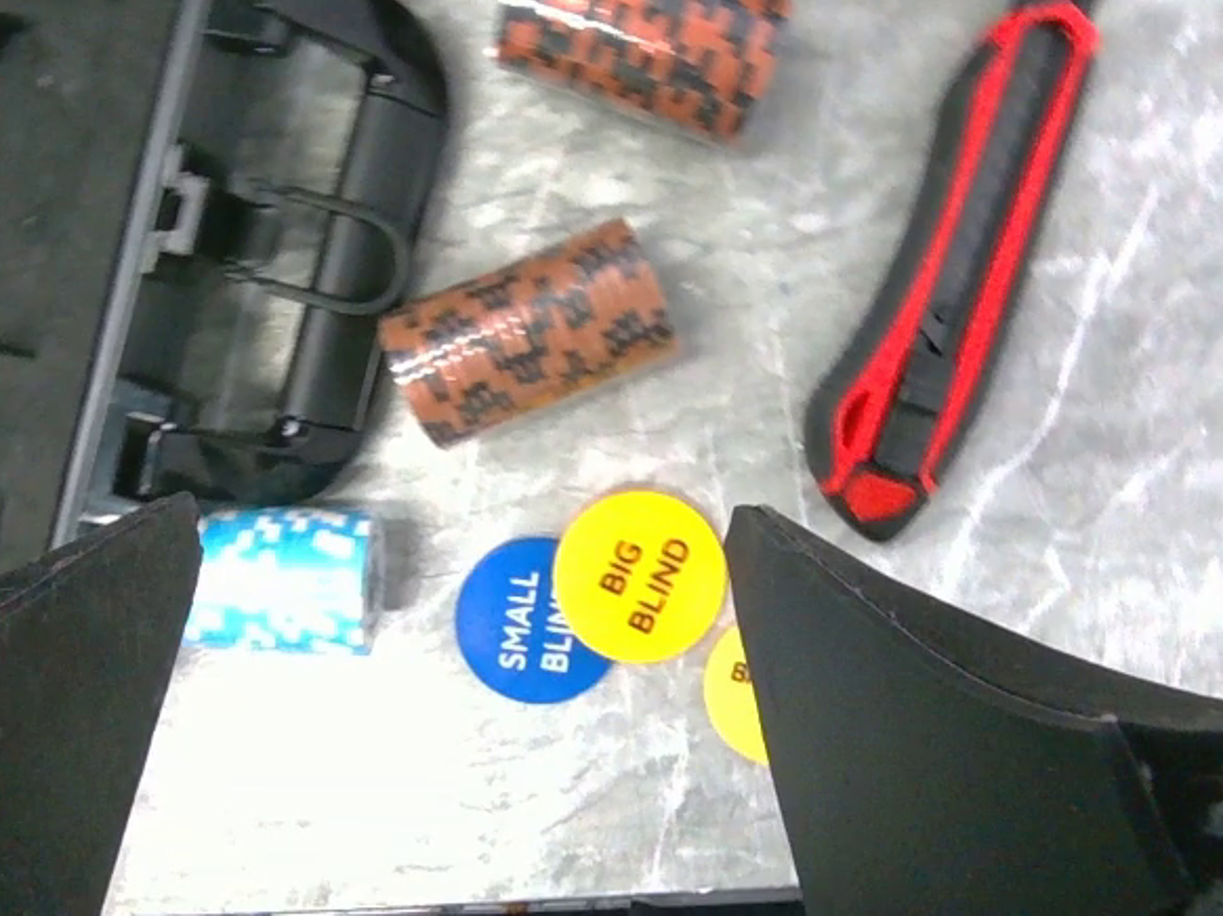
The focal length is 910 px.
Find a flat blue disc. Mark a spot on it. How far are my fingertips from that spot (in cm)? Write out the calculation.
Where the fingertips would meet: pixel (458, 522), depth ≈ 14.9 cm
Flat blue disc: pixel (532, 620), depth ≈ 26.4 cm
Ahead = object depth − fingertip depth = 26.4 − 14.9 = 11.5 cm
Right of the fingertips ≈ 1.7 cm
Down from the fingertips ≈ 4.3 cm
Distance = √(ahead² + right² + down²) = √(11.5² + 1.7² + 4.3²) = 12.4 cm
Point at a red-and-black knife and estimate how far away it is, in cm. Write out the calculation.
Pixel: (955, 246)
Edges: (911, 216), (1027, 266)
Size in the image = √((1027 − 911)² + (266 − 216)²) = 126 px
Actual size ≈ 3.2 cm
Depth = focal length × actual size ÷ size in the image = 910 × 3.2 ÷ 126 = 23.1 cm
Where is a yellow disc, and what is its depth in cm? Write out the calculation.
Pixel: (644, 572)
Edges: (640, 488), (640, 662)
Size in the image = 662 − 488 = 174 px
Actual size ≈ 4.9 cm
Depth = focal length × actual size ÷ size in the image = 910 × 4.9 ÷ 174 = 25.6 cm
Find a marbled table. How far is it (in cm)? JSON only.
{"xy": [1186, 435], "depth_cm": 25.2}
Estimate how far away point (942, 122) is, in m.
0.24
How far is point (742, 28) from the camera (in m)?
0.22
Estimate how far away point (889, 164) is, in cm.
25.3
